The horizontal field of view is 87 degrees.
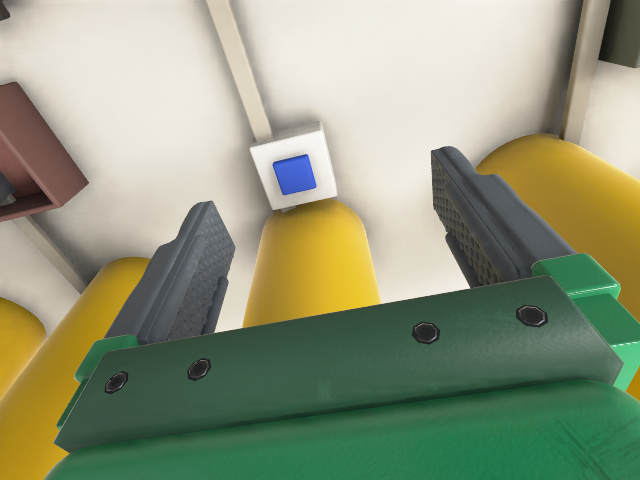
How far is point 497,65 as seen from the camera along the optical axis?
0.856 feet

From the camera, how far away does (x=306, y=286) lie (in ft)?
0.737

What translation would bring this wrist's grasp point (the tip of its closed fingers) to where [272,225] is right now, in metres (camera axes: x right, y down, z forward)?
(-0.045, 0.003, 0.158)

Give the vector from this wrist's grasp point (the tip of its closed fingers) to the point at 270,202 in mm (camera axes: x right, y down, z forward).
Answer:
(-45, -16, 145)

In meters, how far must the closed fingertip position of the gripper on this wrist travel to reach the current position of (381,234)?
0.210

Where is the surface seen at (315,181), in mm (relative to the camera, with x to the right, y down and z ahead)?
(-4, -49, 283)

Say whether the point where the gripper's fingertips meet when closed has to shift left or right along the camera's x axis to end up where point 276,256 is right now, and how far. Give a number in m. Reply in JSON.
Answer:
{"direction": "left", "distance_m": 0.036}

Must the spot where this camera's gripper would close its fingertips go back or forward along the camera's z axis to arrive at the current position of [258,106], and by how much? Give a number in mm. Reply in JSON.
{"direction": "forward", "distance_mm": 106}

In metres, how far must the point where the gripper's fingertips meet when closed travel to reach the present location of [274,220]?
0.168

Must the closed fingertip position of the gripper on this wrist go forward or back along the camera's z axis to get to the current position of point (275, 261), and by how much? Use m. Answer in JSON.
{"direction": "forward", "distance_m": 0.106}

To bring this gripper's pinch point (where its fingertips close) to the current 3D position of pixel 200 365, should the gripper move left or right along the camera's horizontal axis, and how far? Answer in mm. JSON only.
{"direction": "left", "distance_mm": 25}

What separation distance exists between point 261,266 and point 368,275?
8.5cm

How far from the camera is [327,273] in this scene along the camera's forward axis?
0.236 meters

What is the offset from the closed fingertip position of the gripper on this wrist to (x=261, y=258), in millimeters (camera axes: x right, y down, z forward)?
(-51, 32, 130)

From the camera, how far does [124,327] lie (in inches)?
3.73

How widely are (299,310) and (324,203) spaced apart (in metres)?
0.133

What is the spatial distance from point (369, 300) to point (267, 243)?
10.5 cm

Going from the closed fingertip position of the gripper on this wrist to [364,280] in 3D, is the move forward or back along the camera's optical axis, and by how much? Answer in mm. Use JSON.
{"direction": "forward", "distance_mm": 97}

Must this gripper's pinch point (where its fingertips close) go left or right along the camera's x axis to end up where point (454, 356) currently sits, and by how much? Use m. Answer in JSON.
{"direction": "right", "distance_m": 0.020}

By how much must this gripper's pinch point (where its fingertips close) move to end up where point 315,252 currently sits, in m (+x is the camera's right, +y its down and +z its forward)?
(-0.005, 0.026, 0.101)
